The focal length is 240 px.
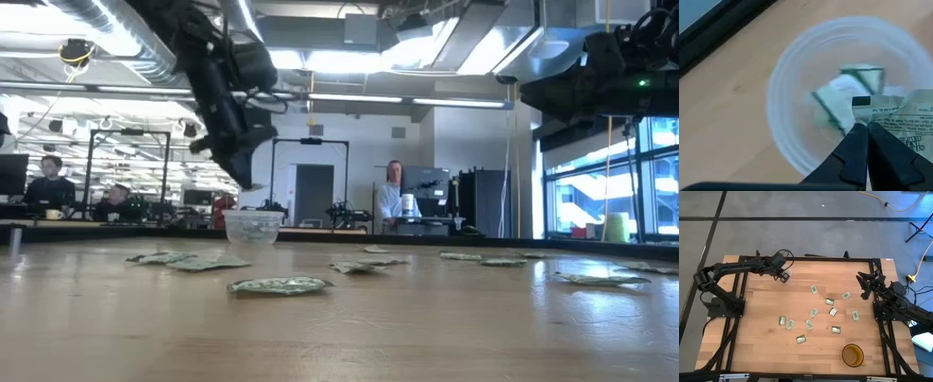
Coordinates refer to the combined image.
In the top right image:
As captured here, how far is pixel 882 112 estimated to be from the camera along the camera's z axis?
4.18 inches

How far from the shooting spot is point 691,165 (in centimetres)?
22.1

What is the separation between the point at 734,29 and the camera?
231 millimetres

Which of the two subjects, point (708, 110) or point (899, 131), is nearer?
point (899, 131)

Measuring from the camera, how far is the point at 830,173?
0.205 feet

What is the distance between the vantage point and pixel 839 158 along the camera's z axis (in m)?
0.071

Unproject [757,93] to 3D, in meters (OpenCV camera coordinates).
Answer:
(-0.041, -0.002, 0.219)

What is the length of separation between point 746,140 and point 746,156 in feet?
0.045

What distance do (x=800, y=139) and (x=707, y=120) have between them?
0.347 ft

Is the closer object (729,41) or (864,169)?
(864,169)

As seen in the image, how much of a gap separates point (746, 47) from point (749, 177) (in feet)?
0.369

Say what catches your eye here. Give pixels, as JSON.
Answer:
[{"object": "small clear cup", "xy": [777, 97]}]

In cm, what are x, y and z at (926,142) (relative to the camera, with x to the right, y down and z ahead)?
(5.4, 2.1, 10.4)

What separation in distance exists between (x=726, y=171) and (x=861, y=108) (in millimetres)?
151

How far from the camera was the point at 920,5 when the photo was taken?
200 mm

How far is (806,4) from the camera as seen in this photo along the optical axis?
222 mm

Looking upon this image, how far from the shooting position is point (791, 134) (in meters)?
0.157

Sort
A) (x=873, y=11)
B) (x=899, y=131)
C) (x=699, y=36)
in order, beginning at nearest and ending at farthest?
1. (x=899, y=131)
2. (x=873, y=11)
3. (x=699, y=36)
